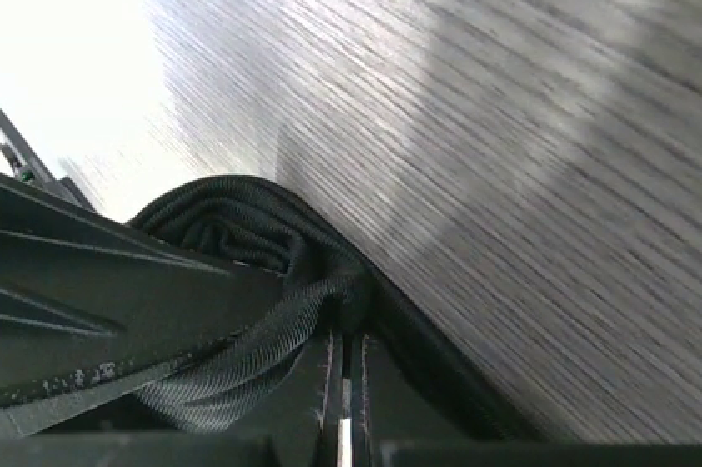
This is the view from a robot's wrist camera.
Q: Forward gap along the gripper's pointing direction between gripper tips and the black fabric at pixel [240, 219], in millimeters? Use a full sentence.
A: The fingertips would draw level with the black fabric at pixel [240, 219] after a forward move of 21 mm.
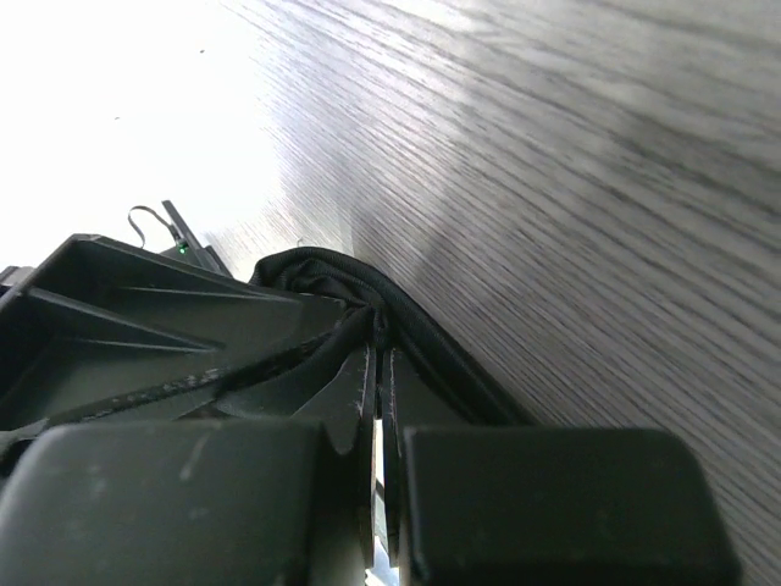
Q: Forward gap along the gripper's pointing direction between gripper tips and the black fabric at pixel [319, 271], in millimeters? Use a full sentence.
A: The fingertips would draw level with the black fabric at pixel [319, 271] after a forward move of 22 mm.
